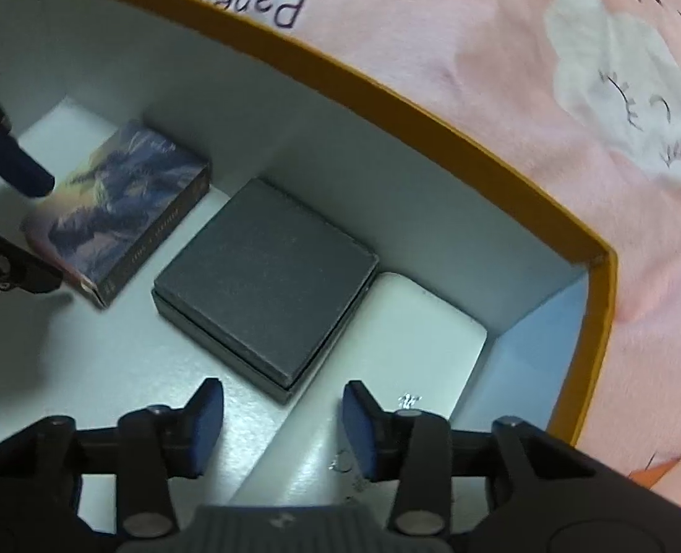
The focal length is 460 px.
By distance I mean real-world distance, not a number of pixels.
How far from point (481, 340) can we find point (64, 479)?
0.477 ft

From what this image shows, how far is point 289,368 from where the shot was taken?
14.4 centimetres

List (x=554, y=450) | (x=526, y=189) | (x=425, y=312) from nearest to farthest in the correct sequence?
1. (x=554, y=450)
2. (x=526, y=189)
3. (x=425, y=312)

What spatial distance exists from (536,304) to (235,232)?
0.110 metres

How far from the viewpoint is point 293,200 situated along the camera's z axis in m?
0.175

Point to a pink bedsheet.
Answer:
(448,50)

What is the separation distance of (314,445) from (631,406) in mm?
120

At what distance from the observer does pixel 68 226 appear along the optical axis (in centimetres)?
16.2

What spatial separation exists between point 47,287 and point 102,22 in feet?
0.370

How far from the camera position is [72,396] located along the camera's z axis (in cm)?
14.9

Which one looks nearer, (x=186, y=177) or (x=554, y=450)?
(x=554, y=450)

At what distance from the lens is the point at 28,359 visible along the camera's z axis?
5.93 inches

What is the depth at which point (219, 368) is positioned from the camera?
0.535 ft

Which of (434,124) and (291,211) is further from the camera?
(291,211)

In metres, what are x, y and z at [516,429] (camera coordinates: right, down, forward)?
(0.036, 0.031, 0.085)

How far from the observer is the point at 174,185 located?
0.575 ft

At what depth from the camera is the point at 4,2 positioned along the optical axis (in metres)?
0.136

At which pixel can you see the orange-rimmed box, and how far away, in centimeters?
(417,115), 12.5 centimeters

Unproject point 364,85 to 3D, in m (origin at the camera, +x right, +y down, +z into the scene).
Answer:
(0.008, -0.056, 0.126)
